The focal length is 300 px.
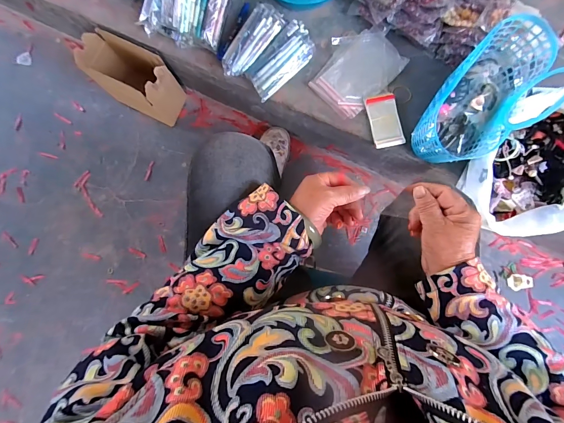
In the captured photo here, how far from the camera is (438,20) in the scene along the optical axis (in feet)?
2.142

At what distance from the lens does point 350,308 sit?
0.951 feet

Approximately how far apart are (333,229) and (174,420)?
2.361 ft

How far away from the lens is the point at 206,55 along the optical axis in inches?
28.05

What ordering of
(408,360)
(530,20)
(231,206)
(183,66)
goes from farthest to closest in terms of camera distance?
(183,66) > (530,20) > (231,206) > (408,360)

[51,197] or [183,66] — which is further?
[51,197]

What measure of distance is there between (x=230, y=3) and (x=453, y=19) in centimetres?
49.0

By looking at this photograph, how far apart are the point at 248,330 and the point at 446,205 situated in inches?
10.36

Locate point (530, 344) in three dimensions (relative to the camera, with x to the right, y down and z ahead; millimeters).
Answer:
(253, 135, 309)

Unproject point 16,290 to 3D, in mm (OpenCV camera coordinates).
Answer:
(-773, 230, 883)

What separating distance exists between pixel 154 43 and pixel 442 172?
2.424 ft

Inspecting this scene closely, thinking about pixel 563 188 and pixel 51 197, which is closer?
pixel 563 188

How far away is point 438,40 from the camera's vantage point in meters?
0.672

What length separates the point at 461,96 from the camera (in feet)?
1.935

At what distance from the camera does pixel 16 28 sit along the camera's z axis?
0.950 meters

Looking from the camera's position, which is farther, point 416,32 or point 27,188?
point 27,188

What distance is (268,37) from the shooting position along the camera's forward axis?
0.669 meters

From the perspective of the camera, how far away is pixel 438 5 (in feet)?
2.093

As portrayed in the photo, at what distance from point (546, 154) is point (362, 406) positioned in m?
0.693

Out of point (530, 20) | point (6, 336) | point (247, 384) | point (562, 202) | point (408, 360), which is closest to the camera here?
point (247, 384)

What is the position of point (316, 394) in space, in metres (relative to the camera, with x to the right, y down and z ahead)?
(0.023, 0.121, 0.201)

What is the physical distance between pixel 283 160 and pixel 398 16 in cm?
41.7

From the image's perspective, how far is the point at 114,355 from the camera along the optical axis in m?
0.259
